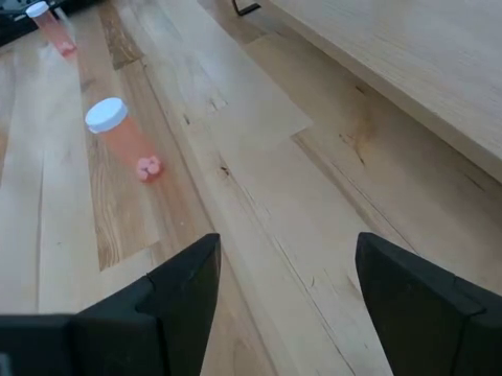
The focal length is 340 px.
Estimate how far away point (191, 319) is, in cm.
7.6
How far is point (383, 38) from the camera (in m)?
0.211
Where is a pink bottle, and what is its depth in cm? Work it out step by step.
Location: (120, 137)
Edges: (95, 104), (161, 170)
Span in pixels = sqrt((161 - 95)^2 + (170 - 104)^2) = 93 px
True span: about 6.6 cm
Distance = focal length * true span / span in pixels = 340 * 6.6 / 93 = 24.1 cm
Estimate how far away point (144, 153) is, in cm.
25.3
